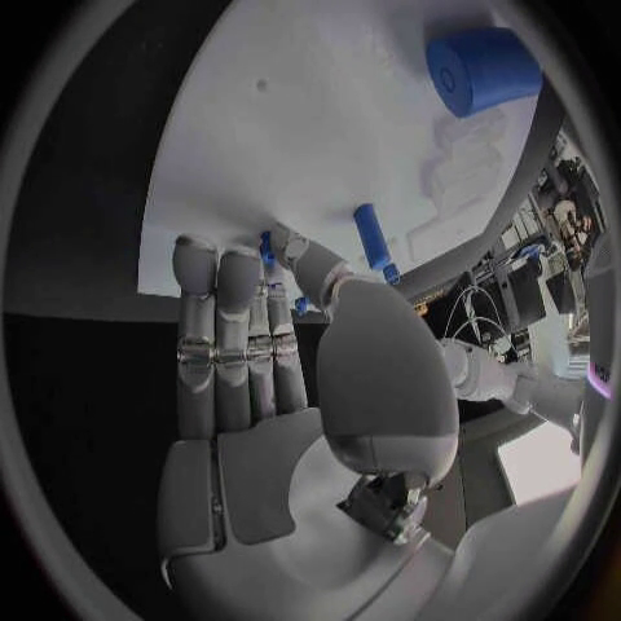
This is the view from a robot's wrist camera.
Estimate the distance between the camera and the small blue peg at (268, 250). (Unit: inches) Answer: 4.5 inches.
The point at (205, 172) or the point at (378, 232), which one's closer? Answer: The point at (205, 172).
Compare the point at (237, 206) with the point at (167, 285): which one is closer to the camera? Answer: The point at (237, 206).
Estimate how far from the lens the point at (217, 177) is. (Unit: inches) Answer: 2.8 inches.
What depth does the camera see the point at (215, 189) at in inches? Answer: 3.0 inches.
Can you tell how far the point at (441, 194) is from the camera in inches? Answer: 5.0 inches.
Judging from the image, how far is the point at (378, 232) from the small blue peg at (268, 250) in inches? Answer: 3.0 inches.
How distant is the point at (237, 206) from the point at (215, 189) in inches? Answer: 0.7 inches.
